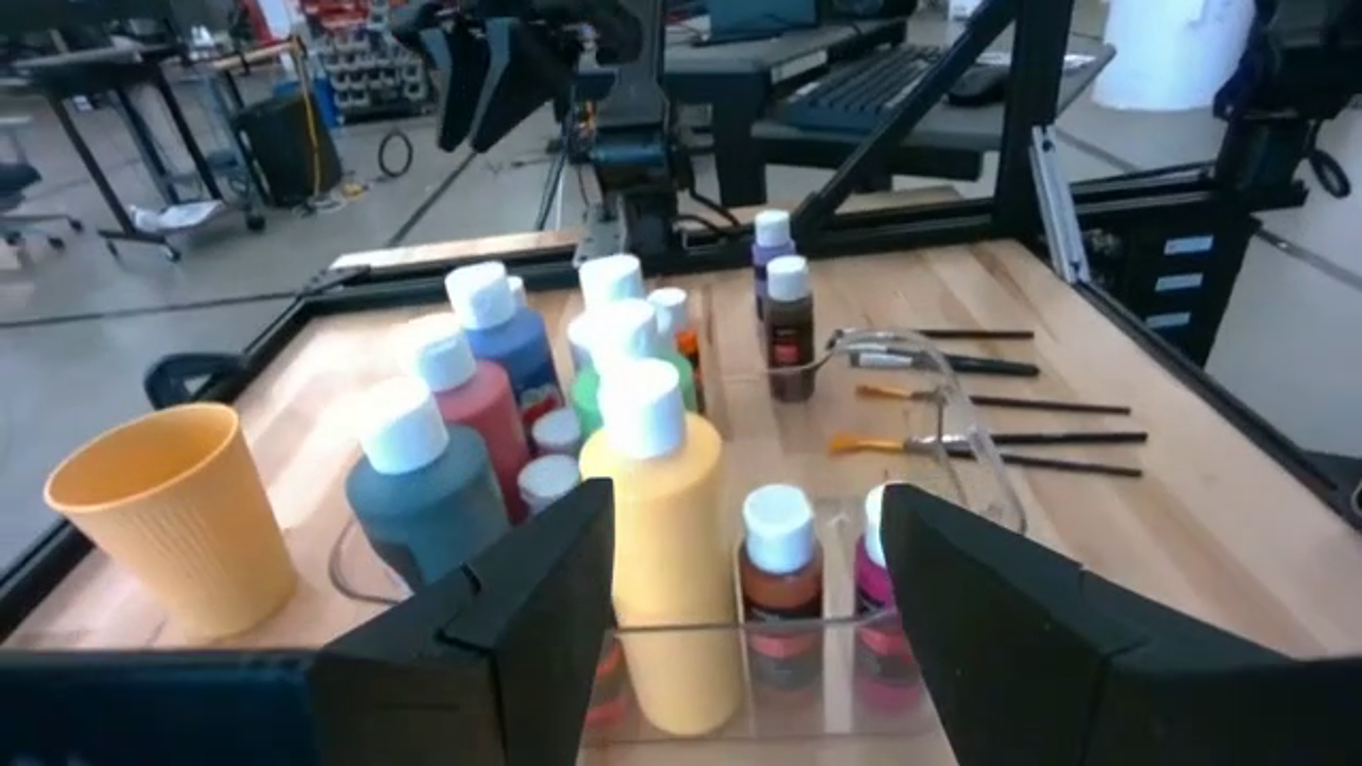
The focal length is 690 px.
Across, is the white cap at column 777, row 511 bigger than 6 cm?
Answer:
No
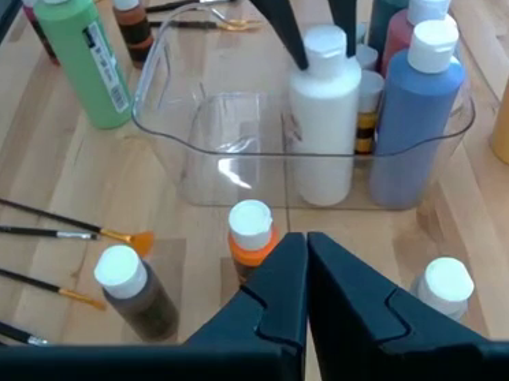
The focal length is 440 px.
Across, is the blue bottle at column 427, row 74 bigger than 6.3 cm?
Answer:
No
